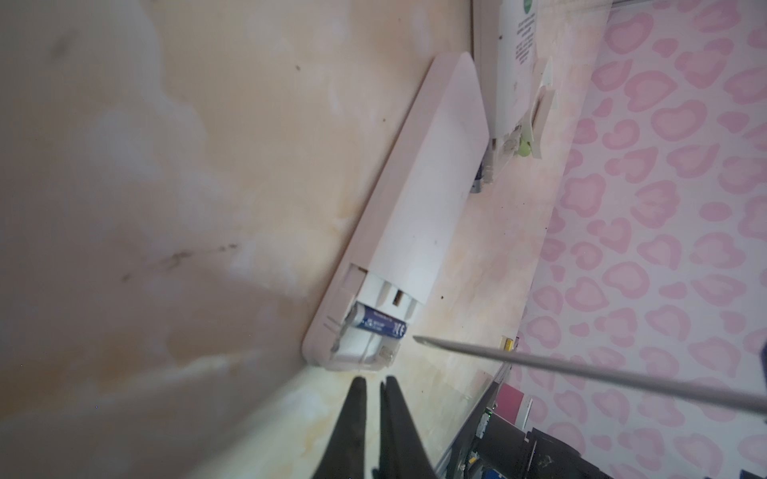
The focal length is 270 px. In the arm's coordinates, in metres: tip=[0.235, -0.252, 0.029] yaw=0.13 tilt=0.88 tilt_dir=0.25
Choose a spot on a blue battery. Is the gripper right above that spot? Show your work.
Blue battery: at (374, 321)
Spot straight below the gripper: (343, 373)
Gap right in the picture ~ 0.011 m
Gap up in the picture ~ 0.018 m
Picture right, in the arm's axes = (cos(yaw), sin(yaw)) = (cos(0.13), sin(0.13)) = (0.992, 0.130)
Picture up, in the arm's axes = (-sin(yaw), cos(yaw)) = (-0.130, 0.992)
Move = gap right * picture right + gap up * picture up = 0.011 * (0.992, 0.130) + 0.018 * (-0.130, 0.992) = (0.009, 0.019) m
New position = tip + move = (0.235, -0.252) + (0.009, 0.019) = (0.244, -0.233) m
Distance to move = sqrt(0.009**2 + 0.019**2) = 0.021 m
Lined up (within 0.02 m)? 0.021 >= 0.02, so no
